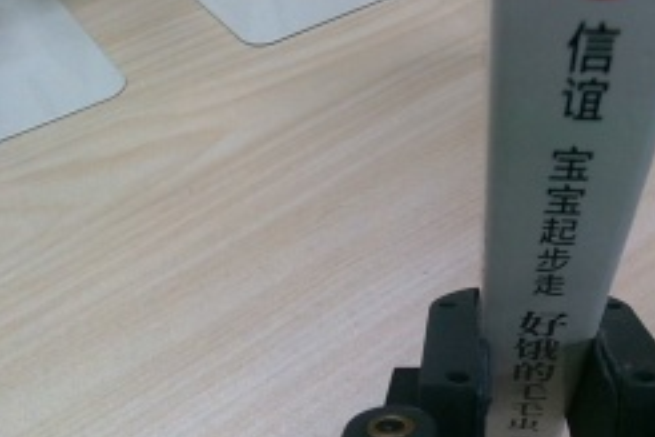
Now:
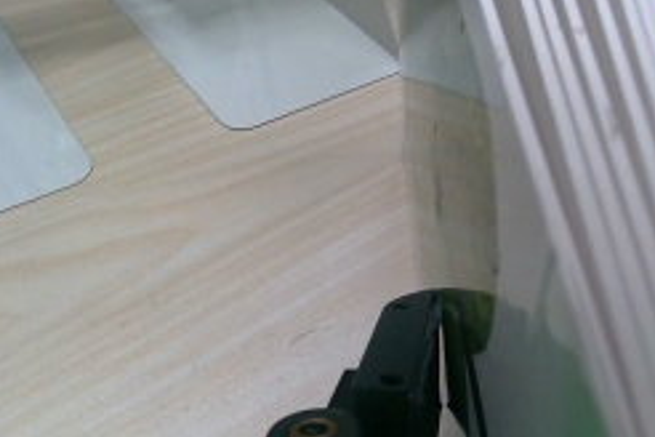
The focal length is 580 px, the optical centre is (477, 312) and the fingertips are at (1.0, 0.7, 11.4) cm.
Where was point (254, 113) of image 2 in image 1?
[272, 30]
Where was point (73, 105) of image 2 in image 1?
[104, 33]
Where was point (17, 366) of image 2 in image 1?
[72, 246]
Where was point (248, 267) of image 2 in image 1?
[277, 158]
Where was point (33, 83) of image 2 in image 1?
[66, 17]
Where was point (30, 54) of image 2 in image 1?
out of view
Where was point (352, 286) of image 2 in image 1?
[374, 169]
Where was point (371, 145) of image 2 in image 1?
[386, 51]
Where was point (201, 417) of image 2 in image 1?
[240, 280]
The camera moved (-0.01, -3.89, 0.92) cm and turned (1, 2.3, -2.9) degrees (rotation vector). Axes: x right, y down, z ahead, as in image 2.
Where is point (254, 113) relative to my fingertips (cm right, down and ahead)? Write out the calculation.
Same point in image 1: (272, 30)
Lens distortion: small
Without the rotation = (272, 30) rotated by (-1, -2.3, 2.9) degrees = (262, 28)
Parallax in y = 28 - 113 = -85 px
Pixels from centre = 28 - 312 = -284 px
Depth = (focal length * move down - pixels from centre * move ahead) / parallax = (580 * (-3.89) - (-284) * 0.92) / (-85) = (-2256.2 - (-261.28)) / (-85) = -1994.92 / (-85) = 23.5 cm
Right of the camera = (x - centre x) * depth / focal length = (254 - 477) * 23.5 / 580 = -9.0 cm
Down from the camera = (y - centre y) * depth / focal length = (113 - 312) * 23.5 / 580 = -8.1 cm
From the fingertips = (right, down, depth) - fingertips = (-9.0, -8.1, 23.5) - (1.0, 0.7, 11.4) = (-10.0, -8.8, 12.1) cm
Between the fingers? no
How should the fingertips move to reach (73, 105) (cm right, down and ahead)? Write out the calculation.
Same point in image 1: (104, 33)
Lens distortion: small
Without the rotation = (104, 33) rotated by (-1, -2.3, 2.9) degrees = (88, 19)
Parallax in y = 19 - 105 = -86 px
Pixels from centre = 19 - 312 = -293 px
Depth = (focal length * move down - pixels from centre * move ahead) / parallax = (580 * (-3.89) - (-293) * 0.92) / (-86) = (-2256.2 - (-269.56)) / (-86) = -1986.64 / (-86) = 23.1 cm
Right of the camera: about -16.3 cm
Down from the camera: about -8.3 cm
From the fingertips = (right, down, depth) - fingertips = (-16.3, -8.3, 23.1) - (1.0, 0.7, 11.4) = (-17.3, -9.0, 11.7) cm
Between the fingers? no
